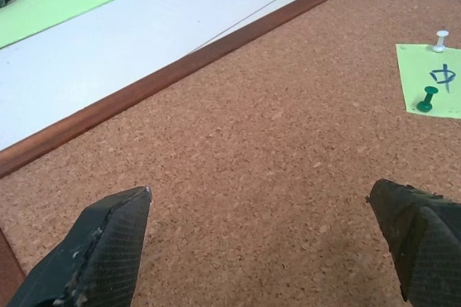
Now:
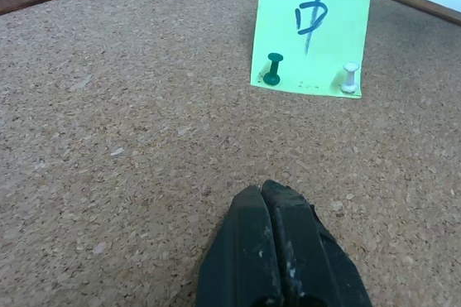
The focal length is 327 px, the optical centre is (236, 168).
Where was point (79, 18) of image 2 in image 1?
[261, 62]
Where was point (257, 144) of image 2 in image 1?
[421, 160]
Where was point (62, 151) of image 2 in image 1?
[280, 163]
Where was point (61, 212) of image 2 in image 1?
[292, 204]
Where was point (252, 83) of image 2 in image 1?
[408, 110]
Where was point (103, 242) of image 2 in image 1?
[324, 225]
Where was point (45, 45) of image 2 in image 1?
[245, 85]
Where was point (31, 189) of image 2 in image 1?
[268, 189]
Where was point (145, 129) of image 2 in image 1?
[332, 148]
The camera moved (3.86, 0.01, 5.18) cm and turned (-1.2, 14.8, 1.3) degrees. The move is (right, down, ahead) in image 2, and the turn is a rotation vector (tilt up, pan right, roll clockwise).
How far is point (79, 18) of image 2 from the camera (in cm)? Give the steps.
In image 1: (261, 62)
Lens distortion: small
With the camera's turn undone = (261, 62) rotated by (1.2, -14.8, -1.3) degrees = (173, 53)
Parallax in x = 173 − 79 = 94 px
Pixels from centre = 173 − 236 = -63 px
Depth = (focal length × move right − pixels from centre × move ahead) / parallax = (327 × 3.86 − (-63) × 5.18) / 94 = (1262.22 − (-326.34)) / 94 = 1588.56 / 94 = 16.9 cm
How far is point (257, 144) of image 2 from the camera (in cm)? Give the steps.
In image 1: (421, 160)
Lens distortion: small
With the camera's turn undone = (421, 160) rotated by (1.2, -14.8, -1.3) degrees = (322, 151)
Parallax in x = 322 − 257 = 65 px
Pixels from centre = 322 − 236 = 86 px
Depth = (focal length × move right − pixels from centre × move ahead) / parallax = (327 × 3.86 − 86 × 5.18) / 65 = (1262.22 − 445.48) / 65 = 816.74 / 65 = 12.6 cm
